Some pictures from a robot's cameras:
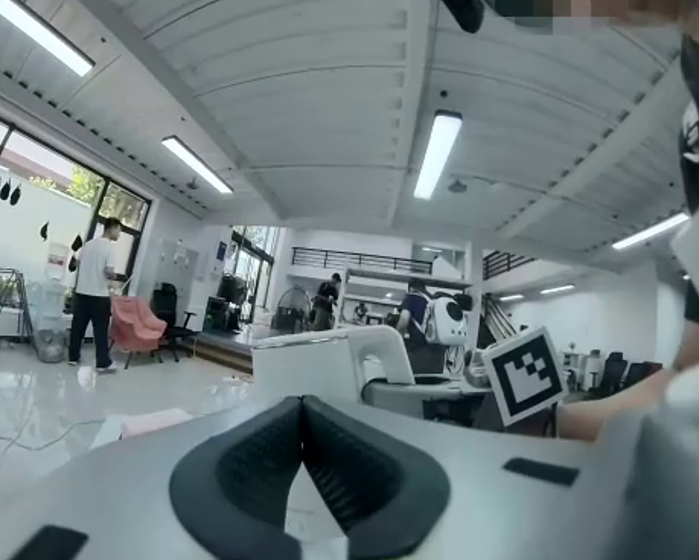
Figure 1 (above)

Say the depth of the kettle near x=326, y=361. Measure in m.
0.24
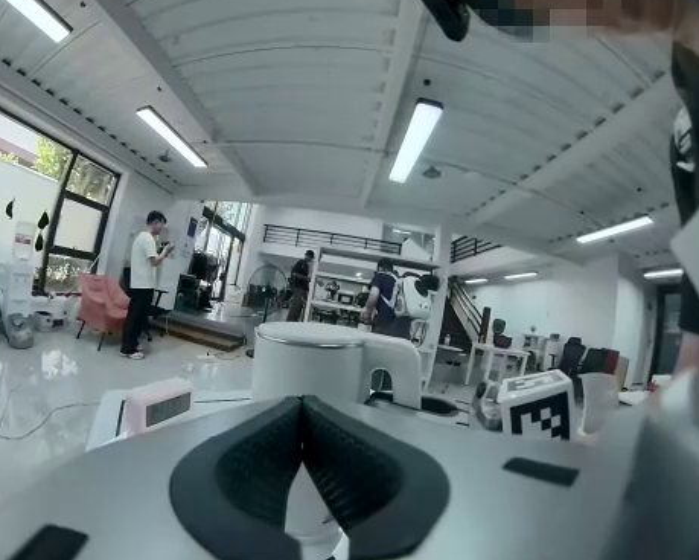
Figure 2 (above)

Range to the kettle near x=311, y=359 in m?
0.21
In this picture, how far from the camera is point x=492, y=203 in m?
3.22
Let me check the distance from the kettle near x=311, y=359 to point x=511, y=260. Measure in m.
5.46
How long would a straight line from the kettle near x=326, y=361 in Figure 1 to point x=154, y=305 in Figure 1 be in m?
3.70
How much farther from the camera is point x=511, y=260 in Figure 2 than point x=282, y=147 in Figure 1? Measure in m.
2.12
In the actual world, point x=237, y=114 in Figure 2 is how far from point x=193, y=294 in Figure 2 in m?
3.69
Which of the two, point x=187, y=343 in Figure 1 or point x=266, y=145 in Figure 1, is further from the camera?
point x=187, y=343 in Figure 1
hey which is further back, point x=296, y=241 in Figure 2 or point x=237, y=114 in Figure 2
point x=296, y=241 in Figure 2
